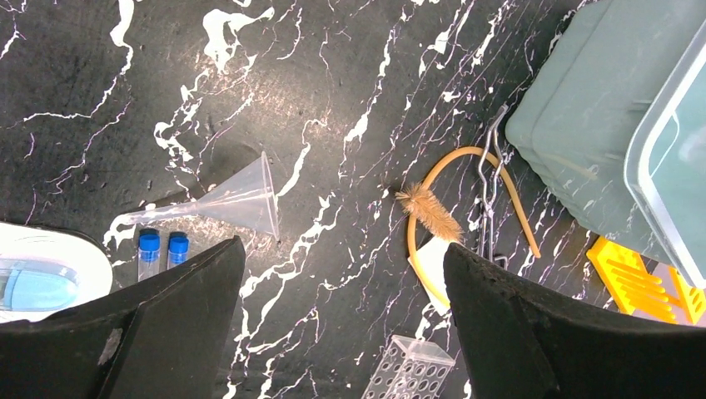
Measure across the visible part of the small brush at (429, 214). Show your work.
Actual size ~ 2.6 cm
Edge pixels: (421, 222), (442, 204)
Size in the image = sqrt((442 - 421)**2 + (222 - 204)**2) = 28 px
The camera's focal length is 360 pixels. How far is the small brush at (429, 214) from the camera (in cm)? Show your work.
Distance = focal length * actual size / size in the image = 360 * 2.6 / 28 = 33.4 cm
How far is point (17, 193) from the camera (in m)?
0.214
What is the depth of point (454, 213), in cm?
38.7
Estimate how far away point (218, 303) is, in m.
0.121
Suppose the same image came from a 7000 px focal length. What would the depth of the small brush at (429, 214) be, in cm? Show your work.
Distance = focal length * actual size / size in the image = 7000 * 2.6 / 28 = 650.0 cm
